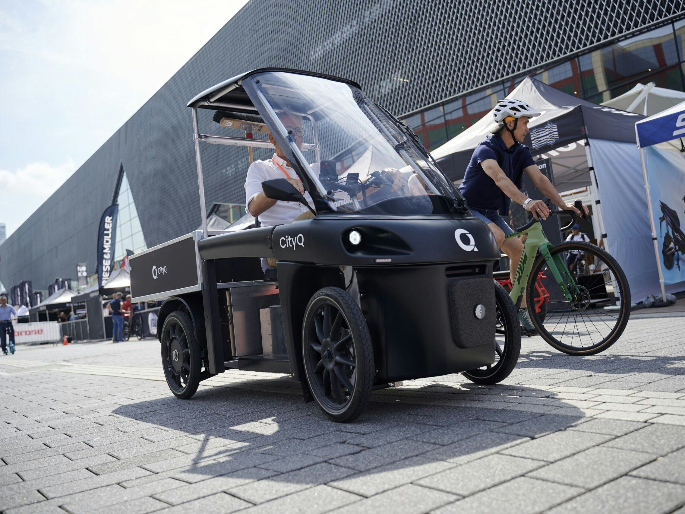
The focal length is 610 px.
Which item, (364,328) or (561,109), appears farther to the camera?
(561,109)

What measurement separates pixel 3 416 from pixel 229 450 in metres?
3.22

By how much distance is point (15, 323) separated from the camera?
29918 millimetres

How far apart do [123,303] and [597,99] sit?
77.6ft

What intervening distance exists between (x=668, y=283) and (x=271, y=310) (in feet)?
24.3

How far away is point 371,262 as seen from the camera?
117 inches

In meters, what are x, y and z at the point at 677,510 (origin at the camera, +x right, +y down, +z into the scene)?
(0.88, 0.67, 1.57)

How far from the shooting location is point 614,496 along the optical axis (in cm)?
171

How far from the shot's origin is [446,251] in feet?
10.1

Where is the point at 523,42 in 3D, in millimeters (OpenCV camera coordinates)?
(9371, -11088, 31199)

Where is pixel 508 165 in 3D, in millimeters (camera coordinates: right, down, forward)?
(1388, -763, 5037)

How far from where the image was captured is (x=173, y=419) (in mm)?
4020

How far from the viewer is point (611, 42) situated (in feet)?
89.5

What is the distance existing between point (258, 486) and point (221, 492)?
5.3 inches

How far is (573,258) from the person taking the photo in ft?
16.0

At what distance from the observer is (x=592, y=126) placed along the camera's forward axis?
8.87m

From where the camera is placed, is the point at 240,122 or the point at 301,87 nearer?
the point at 301,87

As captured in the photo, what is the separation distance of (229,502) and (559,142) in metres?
8.14

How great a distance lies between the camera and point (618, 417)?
2.59 m

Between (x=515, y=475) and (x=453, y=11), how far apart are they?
3754 centimetres

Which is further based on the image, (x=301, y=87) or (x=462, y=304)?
(x=301, y=87)

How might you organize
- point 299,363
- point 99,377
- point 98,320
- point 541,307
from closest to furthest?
point 299,363 < point 541,307 < point 99,377 < point 98,320

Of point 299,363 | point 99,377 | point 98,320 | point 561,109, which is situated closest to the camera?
point 299,363
